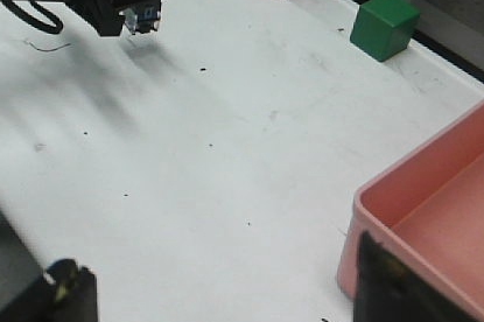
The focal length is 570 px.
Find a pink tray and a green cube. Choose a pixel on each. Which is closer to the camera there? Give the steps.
Pink tray: at (483, 210), depth ≈ 50.2 cm
Green cube: at (386, 19), depth ≈ 61.0 cm
Comparison: 50.2 < 61.0
Closer: pink tray
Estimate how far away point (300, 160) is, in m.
0.533
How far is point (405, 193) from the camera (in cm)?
45.3
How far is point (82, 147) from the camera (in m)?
0.519
